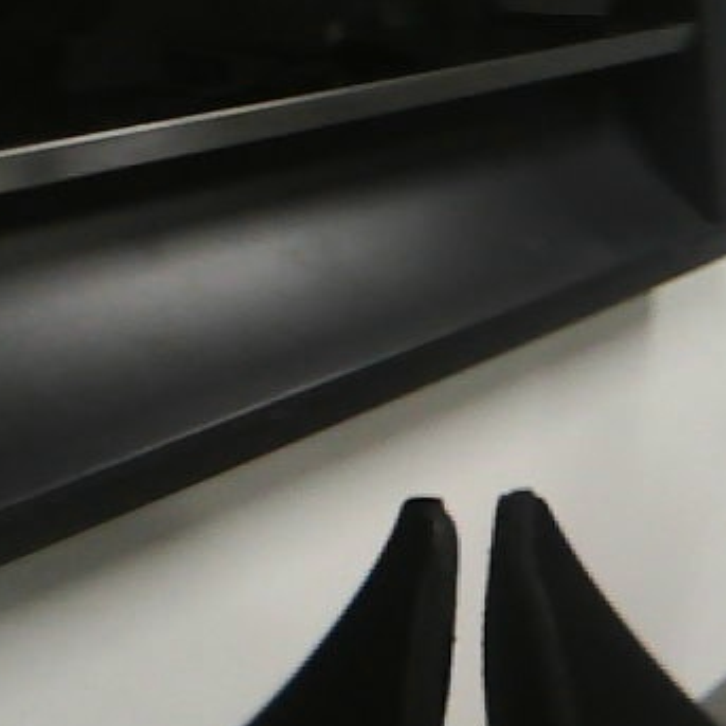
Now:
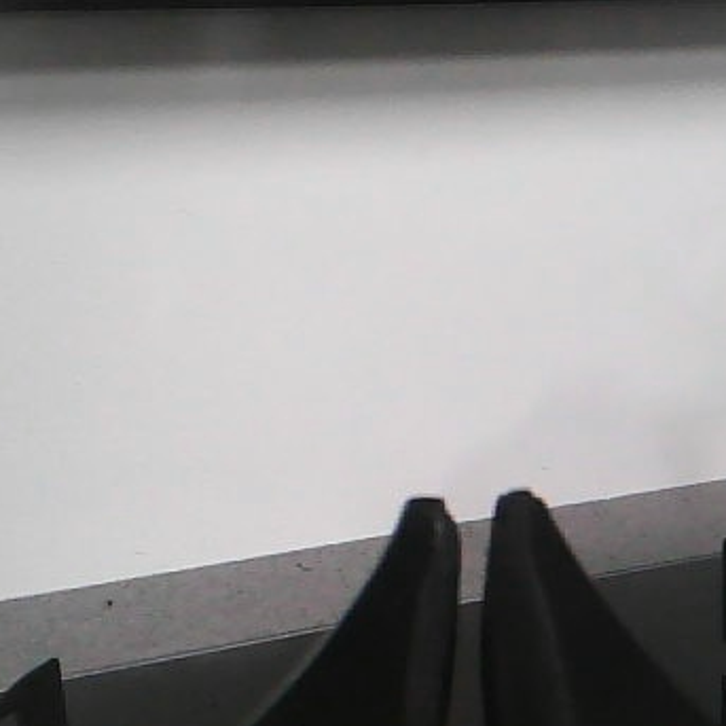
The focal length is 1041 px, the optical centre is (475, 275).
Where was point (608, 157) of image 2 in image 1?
[335, 549]
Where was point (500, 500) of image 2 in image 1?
on the gripper
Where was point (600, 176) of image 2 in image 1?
[329, 574]
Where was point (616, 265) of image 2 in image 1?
hidden
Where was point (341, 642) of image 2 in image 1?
on the gripper
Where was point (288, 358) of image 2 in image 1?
out of view
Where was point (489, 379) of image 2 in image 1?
out of view
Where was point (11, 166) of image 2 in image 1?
out of view
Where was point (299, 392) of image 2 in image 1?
out of view
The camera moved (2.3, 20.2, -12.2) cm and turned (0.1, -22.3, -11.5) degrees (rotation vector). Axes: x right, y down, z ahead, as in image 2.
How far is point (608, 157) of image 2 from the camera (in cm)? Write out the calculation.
Same point in image 1: (335, 549)
Lens distortion: small
Corrected for the turn = (335, 549) rotated by (-0.1, 22.3, 11.5) degrees = (690, 562)
Parallax in y = 562 - 157 = 405 px
Pixels from centre = 562 - 275 = 287 px
Depth = (focal length · move down - pixels from centre · move ahead) / parallax = (1041 · 20.2 - 287 · (-12.2)) / 405 = (21028.2 - (-3501.4)) / 405 = 24529.6 / 405 = 60.6 cm
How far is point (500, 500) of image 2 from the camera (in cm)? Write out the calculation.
Same point in image 1: it moves with the camera, so can't triangulate
Estimated depth ≈ 11.4 cm
